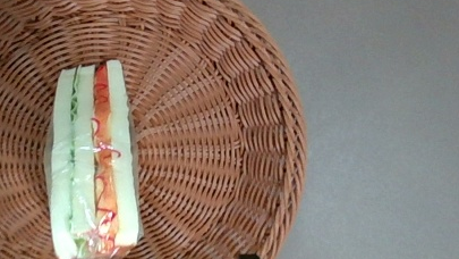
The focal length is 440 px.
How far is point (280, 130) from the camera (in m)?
0.318
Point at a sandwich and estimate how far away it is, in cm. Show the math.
Pixel: (93, 164)
Endpoints: (46, 168), (134, 159)
Span in pixels = √((134 − 46)² + (168 − 159)²) = 88 px
Real span ≈ 5.6 cm
Depth = focal length × real span ÷ span in pixels = 440 × 5.6 ÷ 88 = 28.0 cm
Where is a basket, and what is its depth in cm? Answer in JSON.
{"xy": [3, 53], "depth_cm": 34.1}
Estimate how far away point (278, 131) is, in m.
0.319
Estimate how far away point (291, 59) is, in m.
0.357
